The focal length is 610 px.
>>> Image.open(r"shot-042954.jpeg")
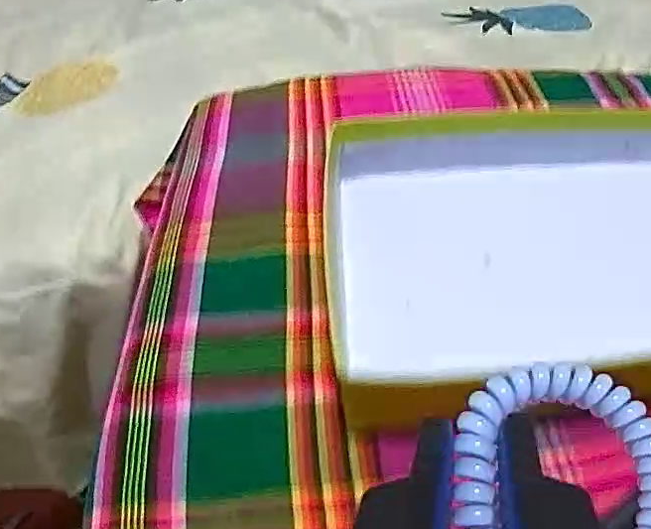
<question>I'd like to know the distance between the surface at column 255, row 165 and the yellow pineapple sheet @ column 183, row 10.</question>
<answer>49.6 centimeters.</answer>
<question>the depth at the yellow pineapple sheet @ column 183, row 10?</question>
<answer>71.4 centimeters.</answer>
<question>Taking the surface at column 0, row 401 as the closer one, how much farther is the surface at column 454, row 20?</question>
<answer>23.1 centimeters.</answer>
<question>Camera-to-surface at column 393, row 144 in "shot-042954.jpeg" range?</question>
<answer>29.7 centimeters.</answer>
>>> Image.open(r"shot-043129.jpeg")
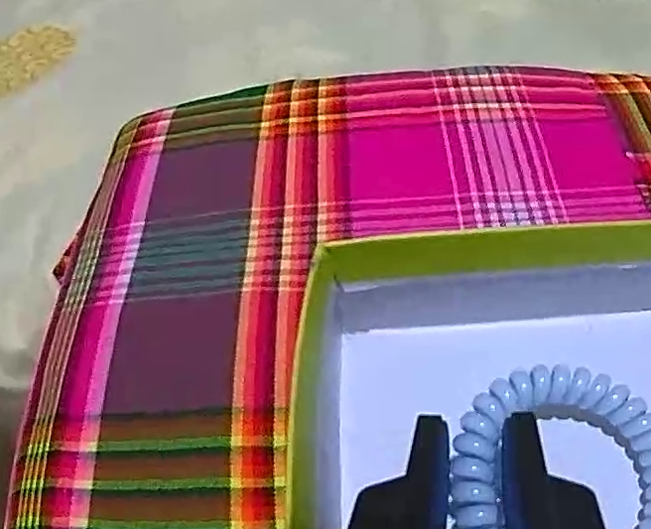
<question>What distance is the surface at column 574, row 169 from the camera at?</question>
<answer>18.3 centimeters.</answer>
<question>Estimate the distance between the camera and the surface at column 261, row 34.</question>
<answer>40.0 centimeters.</answer>
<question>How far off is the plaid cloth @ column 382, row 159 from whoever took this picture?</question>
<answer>19.5 centimeters.</answer>
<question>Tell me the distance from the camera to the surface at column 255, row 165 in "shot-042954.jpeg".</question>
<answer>32.3 centimeters.</answer>
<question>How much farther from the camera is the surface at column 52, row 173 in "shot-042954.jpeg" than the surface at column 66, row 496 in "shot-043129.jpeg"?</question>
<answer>32.9 centimeters.</answer>
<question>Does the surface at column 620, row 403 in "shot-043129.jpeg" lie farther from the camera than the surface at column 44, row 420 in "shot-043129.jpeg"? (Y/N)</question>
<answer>N.</answer>
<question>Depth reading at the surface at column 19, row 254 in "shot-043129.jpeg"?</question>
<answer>29.4 centimeters.</answer>
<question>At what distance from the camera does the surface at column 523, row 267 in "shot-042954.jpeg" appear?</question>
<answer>25.2 centimeters.</answer>
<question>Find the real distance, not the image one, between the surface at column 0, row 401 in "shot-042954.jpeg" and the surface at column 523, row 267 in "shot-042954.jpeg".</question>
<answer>37.6 centimeters.</answer>
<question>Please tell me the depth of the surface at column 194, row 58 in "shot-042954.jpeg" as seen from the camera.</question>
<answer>60.1 centimeters.</answer>
